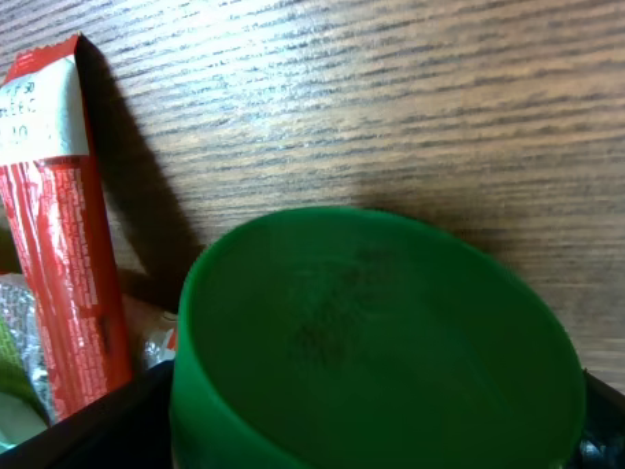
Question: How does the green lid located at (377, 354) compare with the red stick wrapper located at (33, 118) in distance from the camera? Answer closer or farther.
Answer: closer

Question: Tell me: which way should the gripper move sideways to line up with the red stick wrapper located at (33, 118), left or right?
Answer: left

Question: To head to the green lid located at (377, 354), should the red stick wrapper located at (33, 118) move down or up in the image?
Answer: down

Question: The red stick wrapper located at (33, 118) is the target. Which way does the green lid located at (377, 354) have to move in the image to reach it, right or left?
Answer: left

